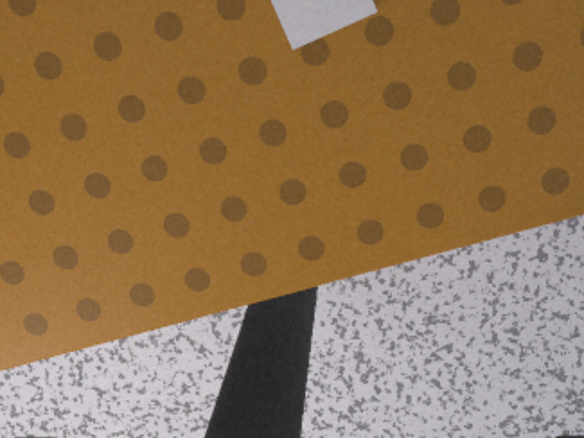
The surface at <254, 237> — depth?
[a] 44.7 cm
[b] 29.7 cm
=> [a]
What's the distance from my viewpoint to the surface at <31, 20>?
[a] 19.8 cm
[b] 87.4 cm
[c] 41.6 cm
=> [c]
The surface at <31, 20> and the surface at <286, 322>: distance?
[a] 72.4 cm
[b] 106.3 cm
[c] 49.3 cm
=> [c]
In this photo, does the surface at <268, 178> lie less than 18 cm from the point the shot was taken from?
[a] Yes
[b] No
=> [b]
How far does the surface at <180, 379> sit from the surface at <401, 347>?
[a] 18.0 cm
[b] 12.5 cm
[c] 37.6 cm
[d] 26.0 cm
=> [c]
